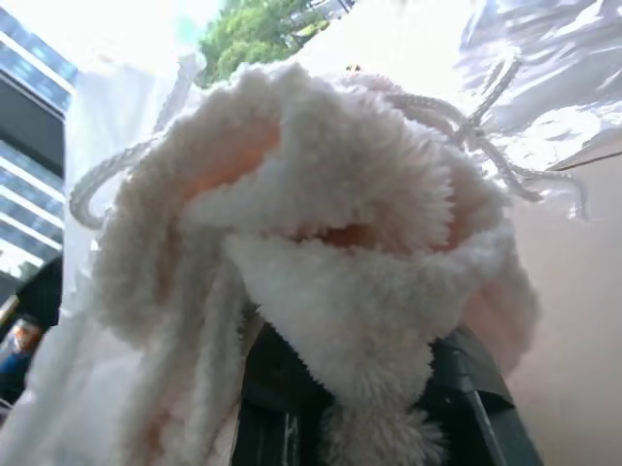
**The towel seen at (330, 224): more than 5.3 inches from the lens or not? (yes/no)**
no

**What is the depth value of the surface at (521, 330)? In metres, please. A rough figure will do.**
Somewhere near 0.09 metres.

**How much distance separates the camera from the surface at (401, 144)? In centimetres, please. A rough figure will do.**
Its depth is about 6 centimetres.

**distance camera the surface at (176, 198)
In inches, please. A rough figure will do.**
That's 3 inches.

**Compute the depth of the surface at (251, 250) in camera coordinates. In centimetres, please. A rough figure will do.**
6 centimetres from the camera.

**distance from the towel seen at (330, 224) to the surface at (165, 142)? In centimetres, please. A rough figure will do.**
Roughly 3 centimetres in a straight line.

